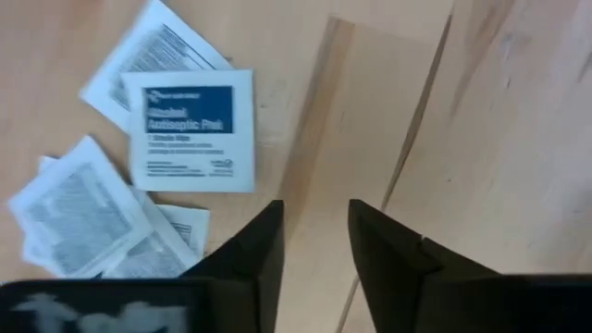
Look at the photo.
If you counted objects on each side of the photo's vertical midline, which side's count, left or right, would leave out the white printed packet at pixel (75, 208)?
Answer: Right
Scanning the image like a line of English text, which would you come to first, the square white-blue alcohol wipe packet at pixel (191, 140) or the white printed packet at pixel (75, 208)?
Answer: The white printed packet
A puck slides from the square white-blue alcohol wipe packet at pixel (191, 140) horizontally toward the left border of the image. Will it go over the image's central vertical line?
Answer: No
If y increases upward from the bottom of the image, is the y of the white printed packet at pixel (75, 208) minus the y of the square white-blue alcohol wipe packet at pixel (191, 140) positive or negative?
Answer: Negative
